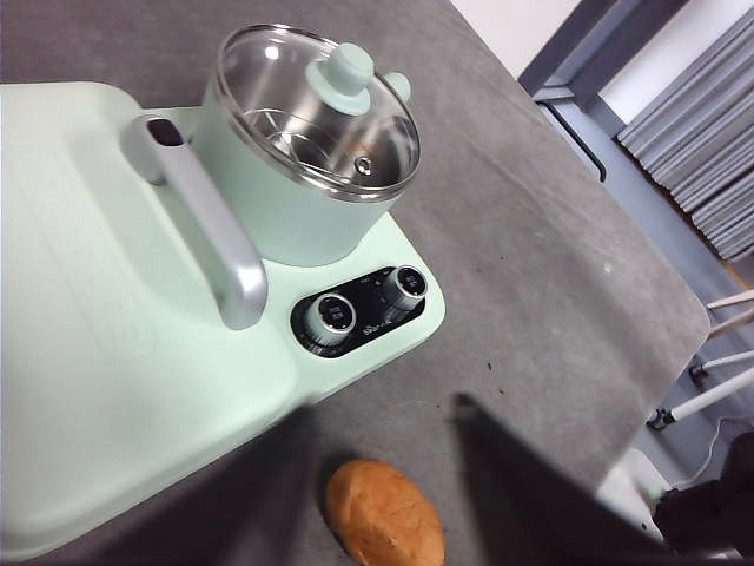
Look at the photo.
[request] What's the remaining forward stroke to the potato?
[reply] In the gripper's forward direction, the gap from the tips to the potato measures 0.166 m.
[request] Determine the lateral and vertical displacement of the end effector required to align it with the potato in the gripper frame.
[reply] You point straight at the potato after moving 0.001 m to the left and 0.189 m down.
